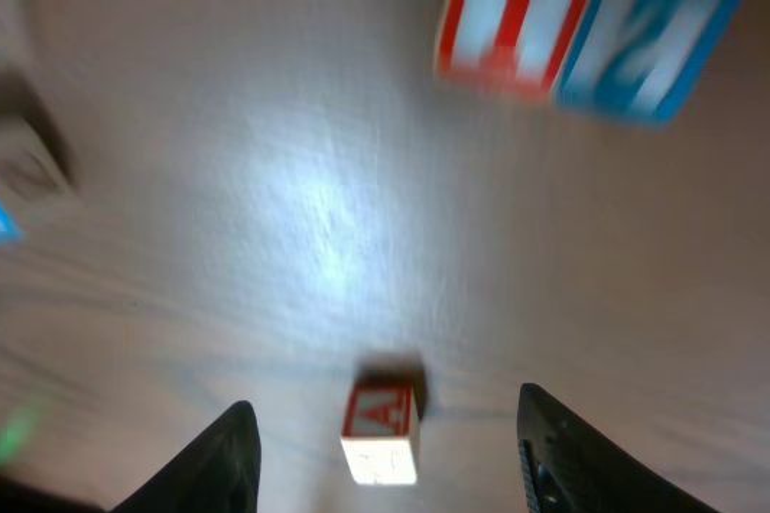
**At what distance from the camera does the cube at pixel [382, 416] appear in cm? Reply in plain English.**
That's 20.0 cm.

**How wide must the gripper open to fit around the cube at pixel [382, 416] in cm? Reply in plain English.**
Around 3.1 cm, I'd say.

